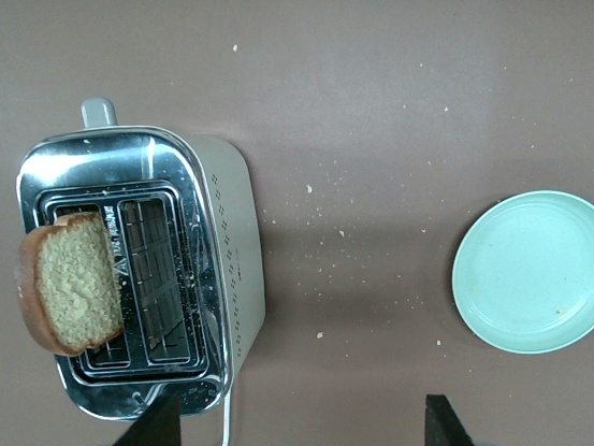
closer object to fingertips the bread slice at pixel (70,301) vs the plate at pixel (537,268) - the bread slice
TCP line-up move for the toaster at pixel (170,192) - 11.2 centimeters to the left and 8.9 centimeters up
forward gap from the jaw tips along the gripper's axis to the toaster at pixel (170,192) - 16.2 centimeters
